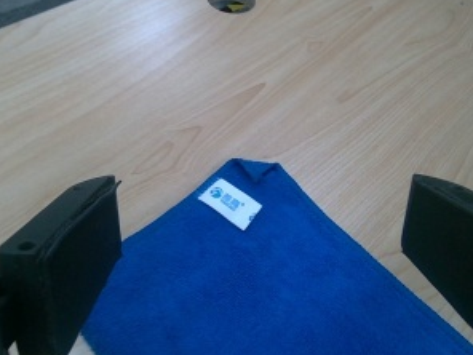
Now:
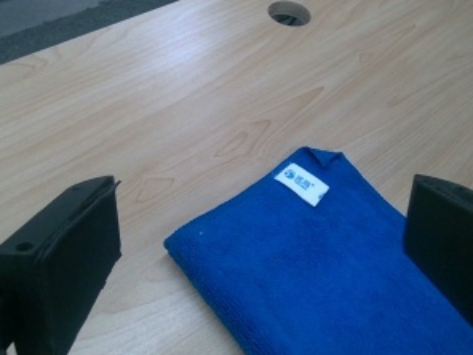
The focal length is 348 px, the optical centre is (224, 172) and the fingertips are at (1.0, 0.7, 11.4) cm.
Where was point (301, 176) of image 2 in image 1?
[229, 194]
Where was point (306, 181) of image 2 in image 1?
[234, 200]
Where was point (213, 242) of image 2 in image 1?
[113, 287]
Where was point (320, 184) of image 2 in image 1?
[251, 203]
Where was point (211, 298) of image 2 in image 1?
out of view
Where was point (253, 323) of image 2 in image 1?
out of view
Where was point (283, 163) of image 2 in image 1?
[210, 180]
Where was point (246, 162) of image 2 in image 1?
[170, 178]
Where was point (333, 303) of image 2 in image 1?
[259, 349]
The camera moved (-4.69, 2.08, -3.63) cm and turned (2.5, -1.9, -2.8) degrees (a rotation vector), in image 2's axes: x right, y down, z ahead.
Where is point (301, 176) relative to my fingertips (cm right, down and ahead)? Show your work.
Match in image 1: (229, 194)
Lens distortion: small
Corrected for the turn = (229, 194) rotated by (-2.5, 1.9, 2.8) degrees = (239, 210)
Disparity in x = 239 - 301 = -62 px
Pixels from centre = 239 - 224 = 15 px
Depth = (focal length * move right - pixels from centre * move ahead) / disparity = (348 * (-4.69) - 15 * (-3.63)) / (-62) = (-1632.12 - (-54.45)) / (-62) = -1577.67 / (-62) = 25.4 cm
Right of the camera = (x - centre x) * depth / focal length = (301 - 224) * 25.4 / 348 = 5.6 cm
Down from the camera = (y - centre y) * depth / focal length = (176 - 172) * 25.4 / 348 = 0.3 cm
Offset = (right, down, depth) - fingertips = (5.6, 0.3, 25.4) - (1.0, 0.7, 11.4) = (4.6, -0.4, 14.0) cm
Is that point where the fingertips would close? no
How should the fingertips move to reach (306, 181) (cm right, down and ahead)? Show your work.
Match in image 1: (234, 200)
Lens distortion: small
Corrected for the turn = (234, 200) rotated by (-2.5, 1.9, 2.8) degrees = (244, 216)
Disparity in x = 244 - 306 = -62 px
Pixels from centre = 244 - 224 = 20 px
Depth = (focal length * move right - pixels from centre * move ahead) / disparity = (348 * (-4.69) - 20 * (-3.63)) / (-62) = (-1632.12 - (-72.6)) / (-62) = -1559.52 / (-62) = 25.2 cm
Right of the camera = (x - centre x) * depth / focal length = (306 - 224) * 25.2 / 348 = 5.9 cm
Down from the camera = (y - centre y) * depth / focal length = (181 - 172) * 25.2 / 348 = 0.7 cm
Offset = (right, down, depth) - fingertips = (5.9, 0.7, 25.2) - (1.0, 0.7, 11.4) = (4.9, 0.0, 13.8) cm
Is that point where the fingertips would close? no
